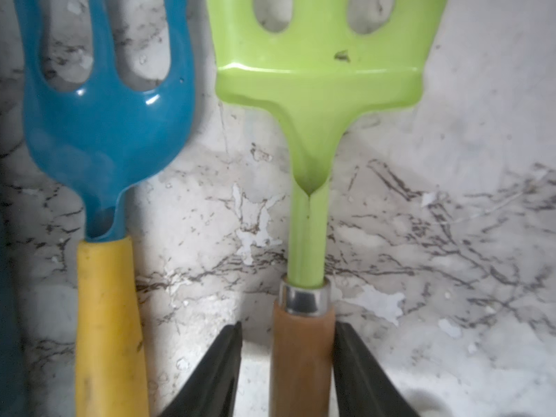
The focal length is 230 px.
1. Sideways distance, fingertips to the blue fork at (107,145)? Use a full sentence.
Laterally, the blue fork at (107,145) lies away from the gripper tips by 6.6 centimeters to the left.
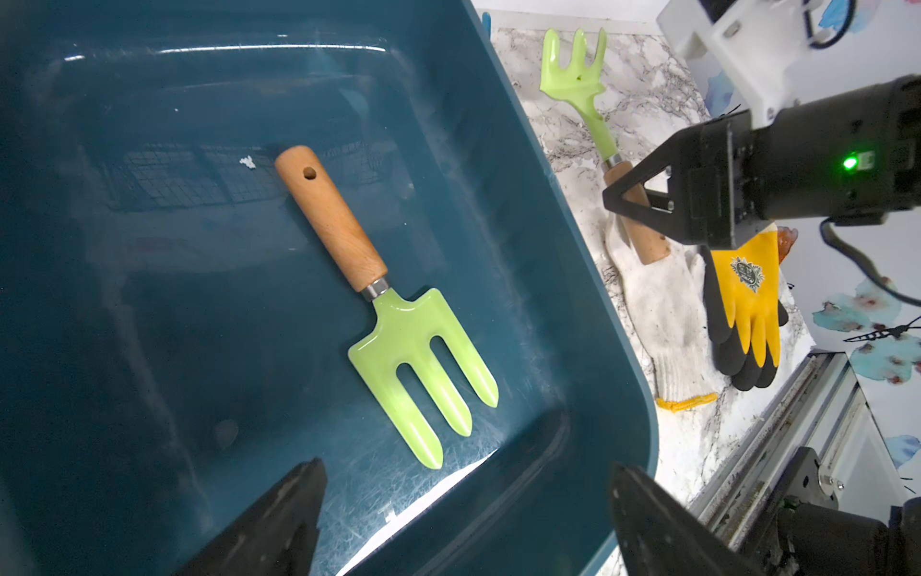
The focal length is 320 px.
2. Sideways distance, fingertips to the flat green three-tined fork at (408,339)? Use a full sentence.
Laterally, the flat green three-tined fork at (408,339) lies away from the gripper tips by 3.6 centimeters to the left.
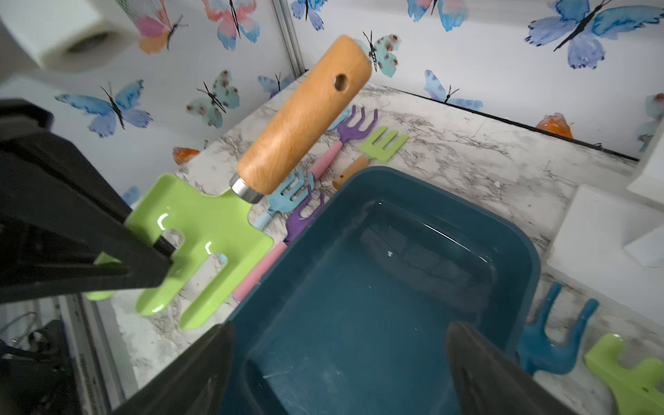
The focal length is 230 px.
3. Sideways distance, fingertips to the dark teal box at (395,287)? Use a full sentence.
Laterally, the dark teal box at (395,287) lies away from the gripper tips by 8.2 centimeters to the right.
